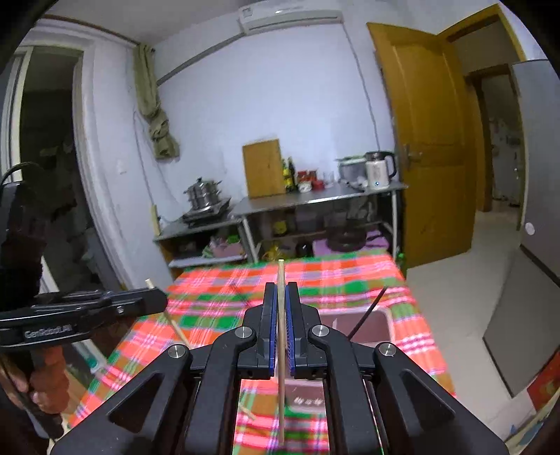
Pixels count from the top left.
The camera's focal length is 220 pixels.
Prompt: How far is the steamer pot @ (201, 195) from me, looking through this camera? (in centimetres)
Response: I'd say 146.9 centimetres.

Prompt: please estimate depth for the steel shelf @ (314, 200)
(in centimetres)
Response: Depth: 130.2 centimetres.

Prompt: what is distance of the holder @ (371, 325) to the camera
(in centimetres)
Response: Its depth is about 25.4 centimetres.

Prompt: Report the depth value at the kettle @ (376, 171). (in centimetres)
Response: Its depth is about 119.4 centimetres.

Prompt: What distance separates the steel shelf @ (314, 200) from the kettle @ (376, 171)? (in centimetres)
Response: Close to 43.1 centimetres.

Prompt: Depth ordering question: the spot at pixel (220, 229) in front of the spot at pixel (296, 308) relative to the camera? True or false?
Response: False

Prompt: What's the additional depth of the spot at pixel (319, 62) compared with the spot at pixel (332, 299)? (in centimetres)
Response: Close to 82.1 centimetres.

